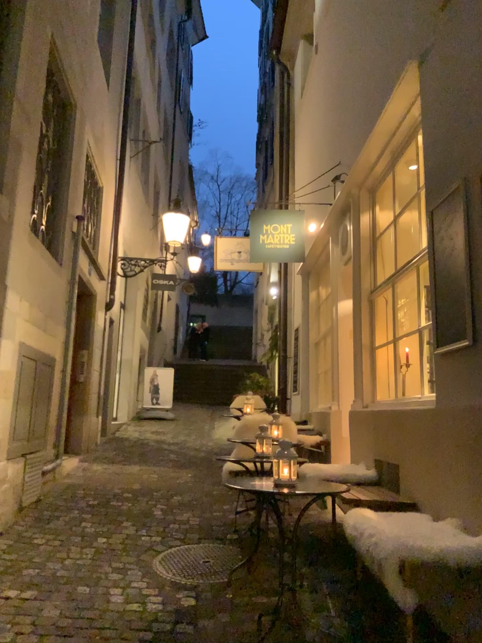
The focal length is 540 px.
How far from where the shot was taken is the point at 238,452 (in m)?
4.66

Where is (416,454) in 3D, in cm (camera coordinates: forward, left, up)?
(298, -98, -78)

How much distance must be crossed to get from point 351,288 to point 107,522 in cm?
286

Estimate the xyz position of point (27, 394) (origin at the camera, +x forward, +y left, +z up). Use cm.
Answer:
(429, 170, -64)

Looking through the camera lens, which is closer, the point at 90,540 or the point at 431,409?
the point at 431,409

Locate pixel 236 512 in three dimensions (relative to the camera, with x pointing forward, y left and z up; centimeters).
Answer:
(463, 3, -170)

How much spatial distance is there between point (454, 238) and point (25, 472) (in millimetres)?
3617

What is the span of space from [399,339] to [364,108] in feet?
6.14

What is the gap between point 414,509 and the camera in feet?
9.61

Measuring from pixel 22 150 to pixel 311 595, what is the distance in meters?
3.37

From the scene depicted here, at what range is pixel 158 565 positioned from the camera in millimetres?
3461

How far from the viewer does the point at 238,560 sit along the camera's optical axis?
3.63m

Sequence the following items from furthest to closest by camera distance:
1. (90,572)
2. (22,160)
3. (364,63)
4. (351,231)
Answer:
(351,231) → (364,63) → (22,160) → (90,572)

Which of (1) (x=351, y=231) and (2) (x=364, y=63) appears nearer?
(2) (x=364, y=63)

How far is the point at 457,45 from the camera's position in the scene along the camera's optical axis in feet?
8.42

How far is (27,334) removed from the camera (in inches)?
163

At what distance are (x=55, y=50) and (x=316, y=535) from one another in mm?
4485

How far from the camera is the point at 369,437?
3996mm

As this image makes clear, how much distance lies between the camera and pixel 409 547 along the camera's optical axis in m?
2.20

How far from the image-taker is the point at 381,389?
4.18 metres

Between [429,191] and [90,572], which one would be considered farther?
[90,572]

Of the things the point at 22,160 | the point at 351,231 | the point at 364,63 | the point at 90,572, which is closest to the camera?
the point at 90,572

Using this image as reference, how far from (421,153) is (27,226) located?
9.23 ft
